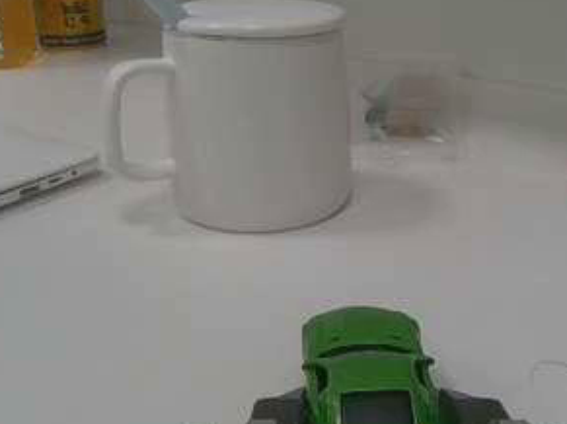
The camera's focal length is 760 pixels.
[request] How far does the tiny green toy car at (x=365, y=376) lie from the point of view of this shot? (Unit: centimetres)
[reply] 20.1
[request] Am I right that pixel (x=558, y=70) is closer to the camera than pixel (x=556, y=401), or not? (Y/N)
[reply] N
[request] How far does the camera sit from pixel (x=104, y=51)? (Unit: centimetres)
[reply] 75.1
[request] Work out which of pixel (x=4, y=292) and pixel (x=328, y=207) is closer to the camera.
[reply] pixel (x=4, y=292)
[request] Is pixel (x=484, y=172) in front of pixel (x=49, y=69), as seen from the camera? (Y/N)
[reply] Y
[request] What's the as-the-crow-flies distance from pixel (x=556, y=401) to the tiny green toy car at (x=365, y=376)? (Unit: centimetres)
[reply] 7.4
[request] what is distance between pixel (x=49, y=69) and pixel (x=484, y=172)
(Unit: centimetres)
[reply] 43.1
